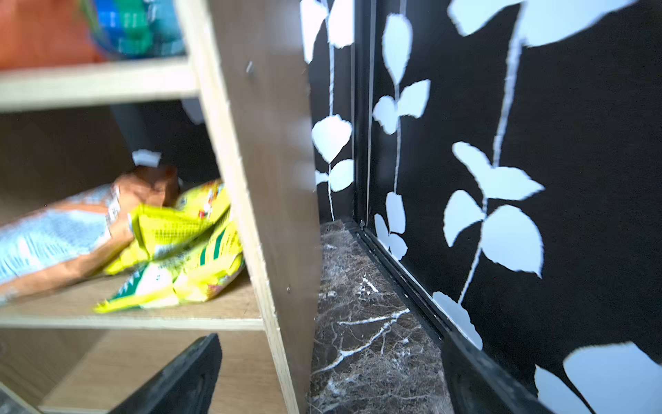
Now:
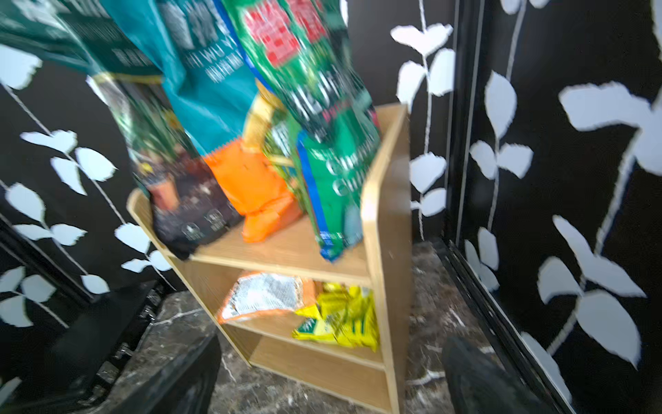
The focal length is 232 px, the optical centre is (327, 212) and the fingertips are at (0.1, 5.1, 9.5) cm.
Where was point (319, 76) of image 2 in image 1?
out of view
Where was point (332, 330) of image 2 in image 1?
[170, 277]
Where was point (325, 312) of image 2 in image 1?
[152, 240]
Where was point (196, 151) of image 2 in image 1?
out of view
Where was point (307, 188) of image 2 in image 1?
out of view
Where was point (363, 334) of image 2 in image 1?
[217, 257]
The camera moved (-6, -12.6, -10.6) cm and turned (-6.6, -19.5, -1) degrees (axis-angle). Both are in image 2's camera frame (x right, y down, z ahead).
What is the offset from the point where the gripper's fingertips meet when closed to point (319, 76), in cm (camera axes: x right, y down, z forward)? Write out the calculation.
Match in image 1: out of view, so can't triangulate
Depth ≈ 17.4 cm
Right of the camera ≈ -0.6 cm
Down from the camera ≈ -9.5 cm
From the fingertips = (right, down, depth) - fingertips = (-0.6, -9.5, 17.4) - (0.1, 5.1, 9.5) = (-0.7, -14.6, 7.9) cm
Is that point where the fingertips would close? no
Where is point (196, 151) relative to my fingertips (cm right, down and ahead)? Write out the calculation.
Match in image 1: out of view, so can't triangulate
Depth ≈ 26.1 cm
Right of the camera ≈ -14.9 cm
Down from the camera ≈ -6.5 cm
From the fingertips = (right, down, depth) - fingertips = (-14.9, -6.5, 26.1) - (0.1, 5.1, 9.5) = (-15.0, -11.6, 16.6) cm
Is that point where the fingertips would close? no
